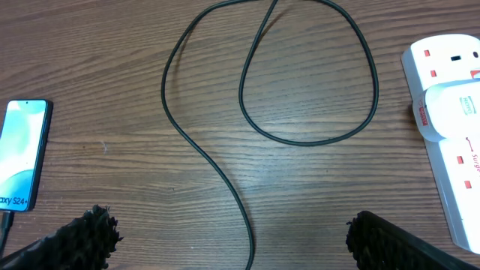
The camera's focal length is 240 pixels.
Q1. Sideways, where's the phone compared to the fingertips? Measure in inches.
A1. left: 12.1

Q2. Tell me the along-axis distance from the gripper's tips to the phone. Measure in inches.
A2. 9.6

